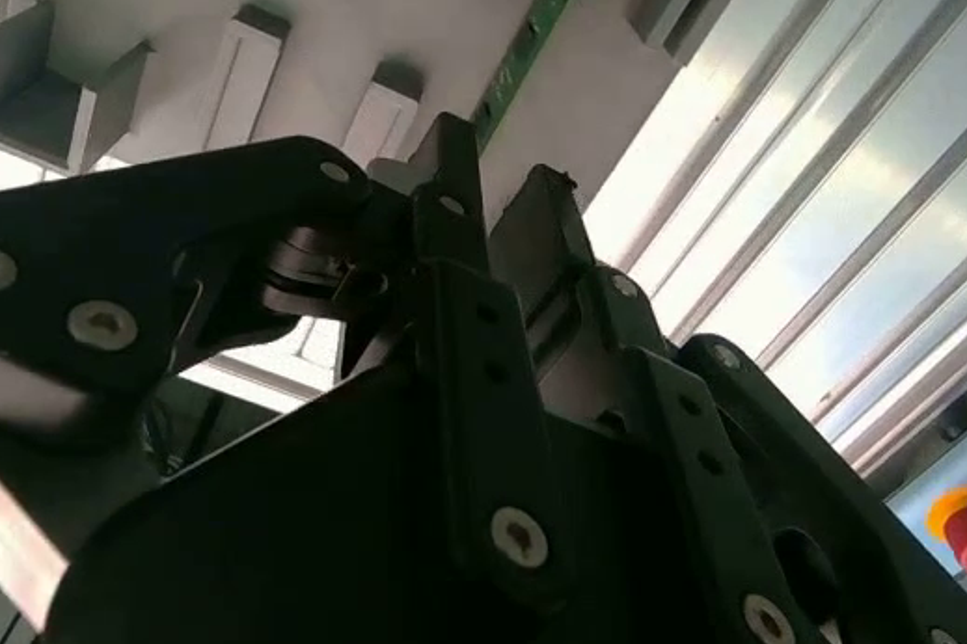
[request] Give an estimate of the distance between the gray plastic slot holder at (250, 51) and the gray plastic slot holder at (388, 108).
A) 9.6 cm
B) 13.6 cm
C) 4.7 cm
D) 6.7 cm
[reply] C
